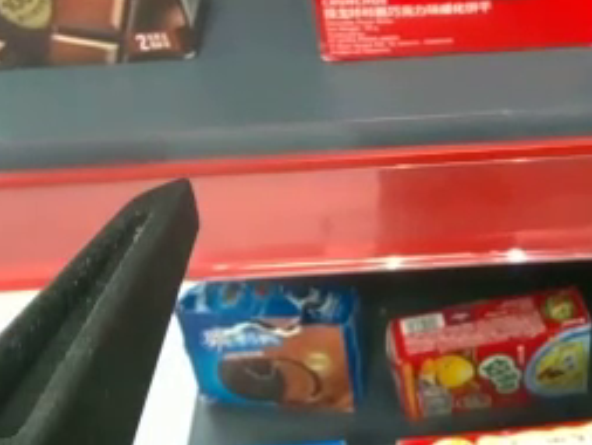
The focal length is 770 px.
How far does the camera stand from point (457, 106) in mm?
242

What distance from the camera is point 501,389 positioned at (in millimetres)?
560

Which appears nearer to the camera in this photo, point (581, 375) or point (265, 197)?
point (265, 197)

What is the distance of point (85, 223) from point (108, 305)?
0.162m

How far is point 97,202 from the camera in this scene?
0.254m

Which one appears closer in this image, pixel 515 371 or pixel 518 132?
pixel 518 132

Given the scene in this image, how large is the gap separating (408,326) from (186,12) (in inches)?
13.26

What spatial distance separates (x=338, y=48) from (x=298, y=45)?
0.59 inches

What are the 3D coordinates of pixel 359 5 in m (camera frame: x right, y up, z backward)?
(0.022, 0.072, -0.260)

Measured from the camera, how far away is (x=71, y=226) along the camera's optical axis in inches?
10.13

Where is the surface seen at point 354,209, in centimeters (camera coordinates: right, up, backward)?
(1.9, 0.4, -24.1)

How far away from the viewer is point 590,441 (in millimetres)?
462

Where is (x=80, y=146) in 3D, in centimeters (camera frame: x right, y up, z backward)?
(-6.5, 2.3, -25.5)

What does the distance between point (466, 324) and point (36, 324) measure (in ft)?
1.542

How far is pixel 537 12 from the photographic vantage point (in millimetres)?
253

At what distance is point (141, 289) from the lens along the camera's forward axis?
0.358ft

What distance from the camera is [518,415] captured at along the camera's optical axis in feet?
1.843

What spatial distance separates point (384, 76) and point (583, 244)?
87 millimetres

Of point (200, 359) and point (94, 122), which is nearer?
point (94, 122)

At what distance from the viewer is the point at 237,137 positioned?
0.247 meters

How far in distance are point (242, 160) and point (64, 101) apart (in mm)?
66
